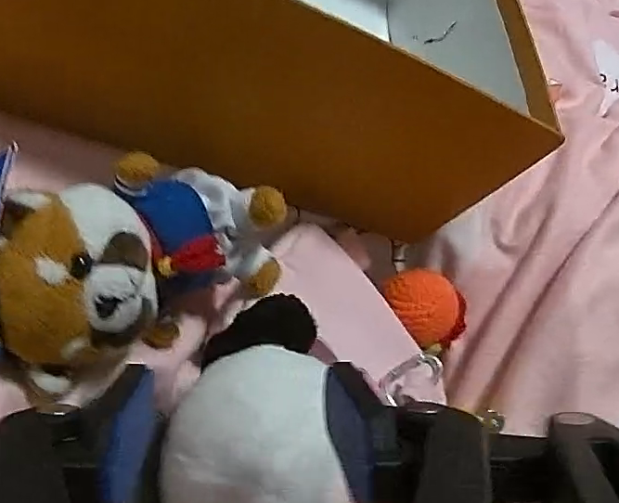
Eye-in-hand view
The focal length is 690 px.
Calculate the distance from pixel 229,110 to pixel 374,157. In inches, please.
2.9 in.
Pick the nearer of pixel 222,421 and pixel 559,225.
Pixel 222,421.
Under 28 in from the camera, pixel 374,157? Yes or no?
Yes.
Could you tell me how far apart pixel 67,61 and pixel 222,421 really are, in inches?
6.1 in.
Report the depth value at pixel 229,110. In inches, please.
11.4 in.
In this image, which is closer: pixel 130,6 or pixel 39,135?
Pixel 130,6.
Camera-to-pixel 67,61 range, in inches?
10.2 in.
